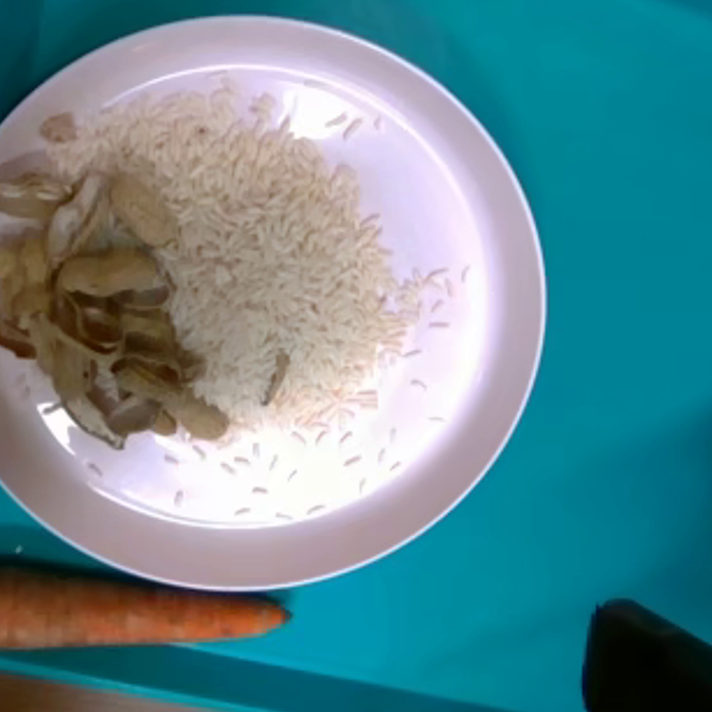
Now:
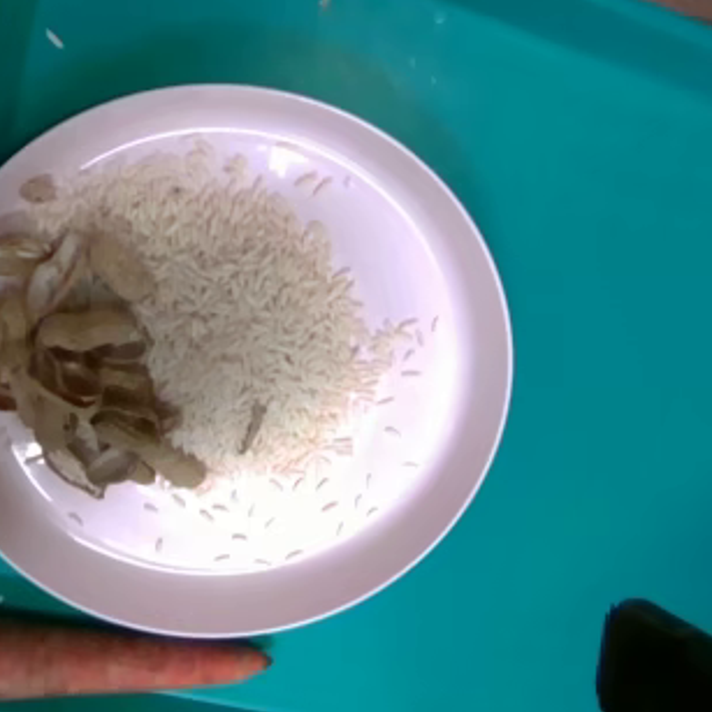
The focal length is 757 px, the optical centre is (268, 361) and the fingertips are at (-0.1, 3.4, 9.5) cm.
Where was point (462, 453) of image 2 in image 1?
[489, 408]
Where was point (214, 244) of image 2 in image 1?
[239, 188]
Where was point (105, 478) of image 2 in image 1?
[125, 428]
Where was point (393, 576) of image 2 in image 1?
[413, 533]
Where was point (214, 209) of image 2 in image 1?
[240, 151]
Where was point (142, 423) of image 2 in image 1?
[164, 371]
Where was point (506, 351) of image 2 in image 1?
[539, 303]
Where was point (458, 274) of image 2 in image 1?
[490, 222]
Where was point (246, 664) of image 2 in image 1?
[265, 618]
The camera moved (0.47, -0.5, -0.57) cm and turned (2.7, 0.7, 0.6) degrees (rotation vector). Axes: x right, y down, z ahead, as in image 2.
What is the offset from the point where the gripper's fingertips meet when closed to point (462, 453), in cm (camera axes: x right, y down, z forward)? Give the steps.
Same point in image 1: (489, 408)
Lens distortion: small
With the camera's turn undone = (489, 408) rotated by (-2.7, -0.7, -0.6) degrees = (481, 441)
Parallax in x = 481 - 462 = 19 px
Pixels from centre = 481 - 268 = 213 px
Depth = (focal length · move right - pixels from centre · move ahead) / parallax = (757 · 0.47 - 213 · (-0.57)) / 19 = (355.79 - (-121.41)) / 19 = 477.2 / 19 = 25.1 cm
Right of the camera = (x - centre x) · depth / focal length = (462 - 268) · 25.1 / 757 = 6.4 cm
Down from the camera = (y - centre y) · depth / focal length = (453 - 361) · 25.1 / 757 = 3.1 cm
Offset = (right, down, depth) - fingertips = (6.4, 3.1, 25.1) - (-0.1, 3.4, 9.5) = (6.5, -0.3, 15.6) cm
Would closing now pinch that exact spot? no
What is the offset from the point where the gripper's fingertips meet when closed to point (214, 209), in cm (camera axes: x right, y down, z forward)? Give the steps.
Same point in image 1: (240, 151)
Lens distortion: small
With the camera's turn undone = (240, 151) rotated by (-2.7, -0.7, -0.6) degrees = (229, 189)
Parallax in y = 189 - 209 = -20 px
Pixels from centre = 189 - 361 = -172 px
Depth = (focal length · move down - pixels from centre · move ahead) / parallax = (757 · (-0.5) - (-172) · (-0.57)) / (-20) = (-378.5 - 98.04) / (-20) = -476.54 / (-20) = 23.8 cm
Right of the camera = (x - centre x) · depth / focal length = (214 - 268) · 23.8 / 757 = -1.7 cm
Down from the camera = (y - centre y) · depth / focal length = (209 - 361) · 23.8 / 757 = -4.8 cm
Offset = (right, down, depth) - fingertips = (-1.7, -4.8, 23.8) - (-0.1, 3.4, 9.5) = (-1.6, -8.2, 14.3) cm
Would closing now pinch that exact spot? no
